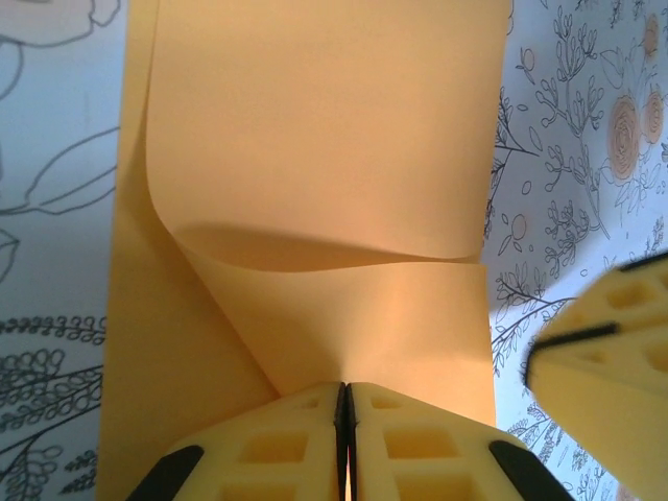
Question: Compute the depth of the spot at (93,358) in camera coordinates.
Answer: 0.064 meters

Question: Is the floral cloth at (585,116) or the spot at (625,361) the nearer one?
Answer: the spot at (625,361)

Question: How far from the camera would you say the spot at (142,241) is?
Answer: 0.067 meters

